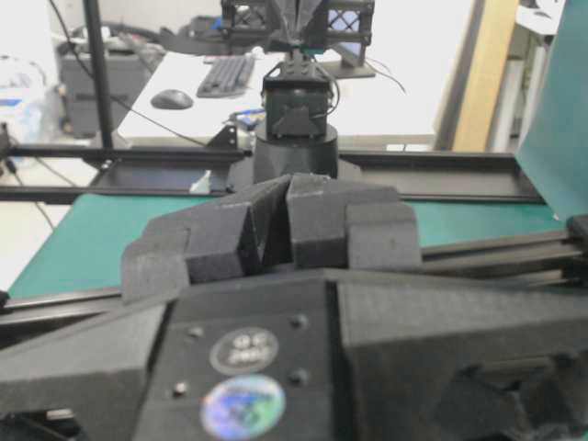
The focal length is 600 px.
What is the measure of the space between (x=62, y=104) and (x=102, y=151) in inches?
73.01

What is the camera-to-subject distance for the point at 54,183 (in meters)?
0.809

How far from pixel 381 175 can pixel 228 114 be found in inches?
14.13

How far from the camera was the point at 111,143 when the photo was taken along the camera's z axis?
89.8 cm

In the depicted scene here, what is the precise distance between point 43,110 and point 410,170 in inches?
78.85

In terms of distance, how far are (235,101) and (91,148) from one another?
1.126 feet

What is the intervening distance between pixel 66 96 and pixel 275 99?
208.0 centimetres

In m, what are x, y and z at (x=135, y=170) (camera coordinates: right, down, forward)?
(-0.210, -0.079, 0.811)

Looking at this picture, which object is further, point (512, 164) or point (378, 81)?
point (378, 81)

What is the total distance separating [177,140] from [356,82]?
1.621 feet

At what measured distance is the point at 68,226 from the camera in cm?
67.7

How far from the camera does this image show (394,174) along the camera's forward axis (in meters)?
0.809

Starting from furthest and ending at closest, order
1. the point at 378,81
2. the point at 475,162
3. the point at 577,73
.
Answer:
the point at 378,81 → the point at 475,162 → the point at 577,73

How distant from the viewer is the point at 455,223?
71.5cm

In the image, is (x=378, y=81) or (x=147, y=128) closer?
(x=147, y=128)

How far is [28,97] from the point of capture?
2335 mm

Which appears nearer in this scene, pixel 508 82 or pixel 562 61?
pixel 562 61

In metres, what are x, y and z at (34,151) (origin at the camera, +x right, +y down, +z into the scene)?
(-0.360, -0.109, 0.841)

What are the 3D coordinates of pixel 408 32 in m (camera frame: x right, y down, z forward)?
(0.298, -0.493, 1.502)

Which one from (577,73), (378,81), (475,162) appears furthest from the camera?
(378,81)

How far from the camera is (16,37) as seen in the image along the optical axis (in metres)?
2.335

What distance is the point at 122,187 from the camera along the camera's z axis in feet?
2.470

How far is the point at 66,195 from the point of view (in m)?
0.750
